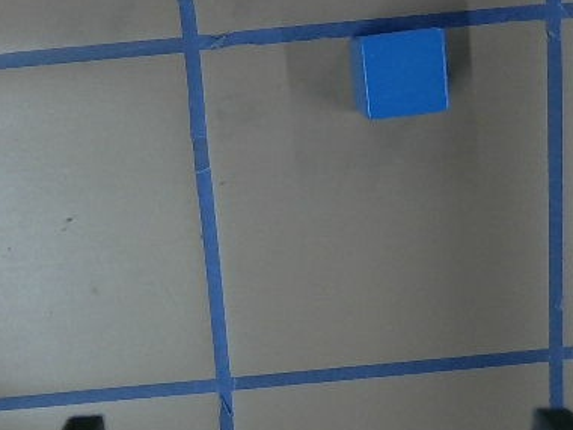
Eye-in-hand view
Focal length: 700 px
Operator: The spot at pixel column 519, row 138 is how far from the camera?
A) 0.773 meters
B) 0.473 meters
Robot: B)
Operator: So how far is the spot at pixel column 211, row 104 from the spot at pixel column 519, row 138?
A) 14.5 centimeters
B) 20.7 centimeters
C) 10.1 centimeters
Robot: B)
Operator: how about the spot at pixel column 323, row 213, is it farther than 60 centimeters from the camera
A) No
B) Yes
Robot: A)
